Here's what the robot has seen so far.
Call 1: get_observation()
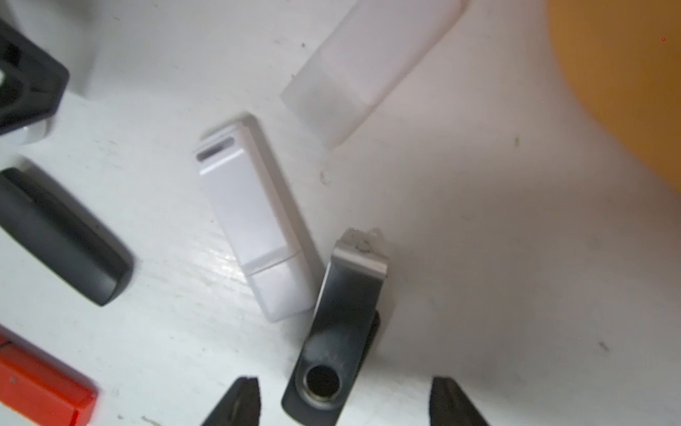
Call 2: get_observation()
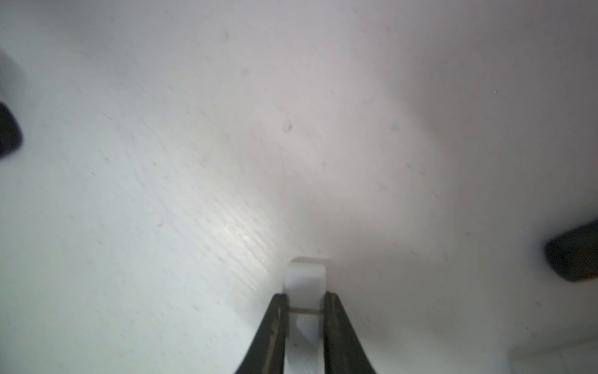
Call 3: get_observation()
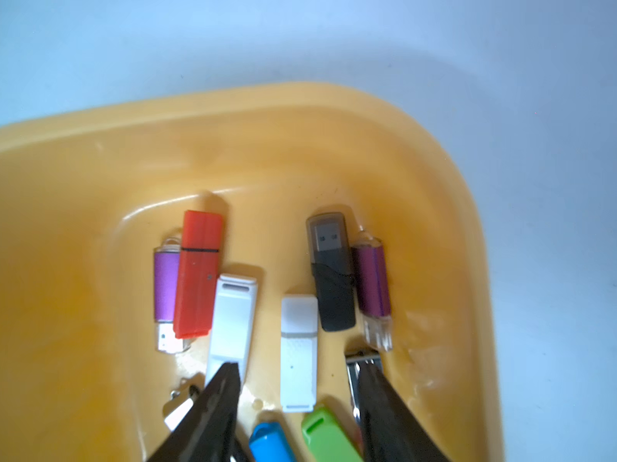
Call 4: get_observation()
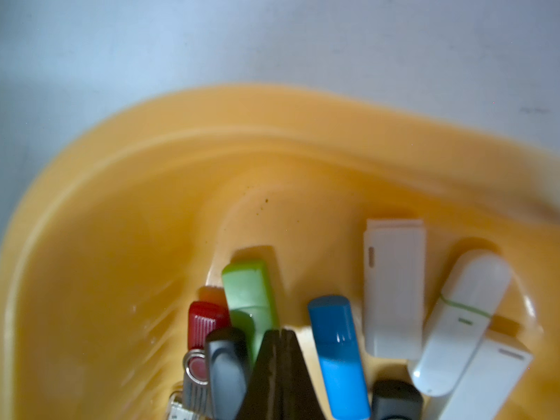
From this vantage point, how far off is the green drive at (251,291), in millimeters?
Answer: About 98 mm.
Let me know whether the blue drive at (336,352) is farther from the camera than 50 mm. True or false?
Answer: true
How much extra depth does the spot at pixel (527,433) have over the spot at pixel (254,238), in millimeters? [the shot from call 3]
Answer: It's 25 mm farther away.
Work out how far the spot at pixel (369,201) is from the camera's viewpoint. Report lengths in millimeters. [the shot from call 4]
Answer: Around 91 mm.
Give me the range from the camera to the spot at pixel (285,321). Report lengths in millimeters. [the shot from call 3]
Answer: Roughly 125 mm.
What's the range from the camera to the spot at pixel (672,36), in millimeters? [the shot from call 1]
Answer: Somewhere near 86 mm.
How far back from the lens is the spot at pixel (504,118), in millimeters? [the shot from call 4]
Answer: The depth is 81 mm.
